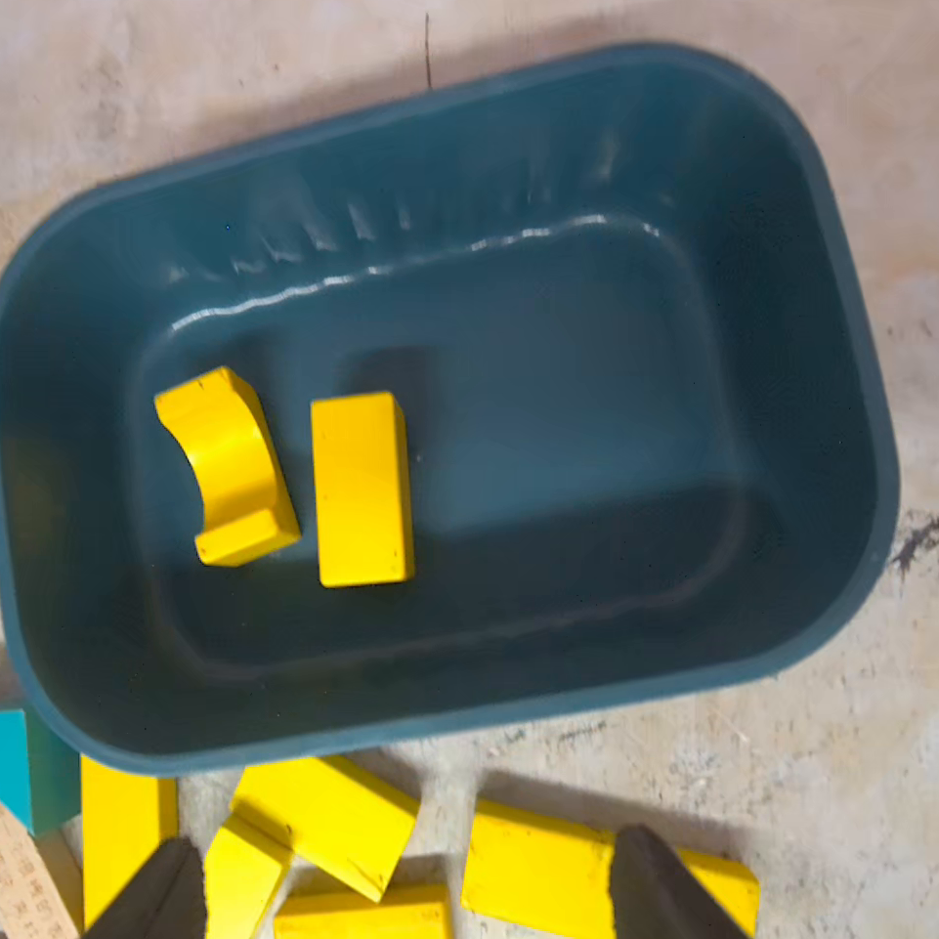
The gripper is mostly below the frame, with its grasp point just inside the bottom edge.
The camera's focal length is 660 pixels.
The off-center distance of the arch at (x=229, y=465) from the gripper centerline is 6.2 cm left.
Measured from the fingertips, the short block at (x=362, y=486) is 13.5 cm away.
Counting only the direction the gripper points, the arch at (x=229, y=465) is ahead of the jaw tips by 15.3 cm.
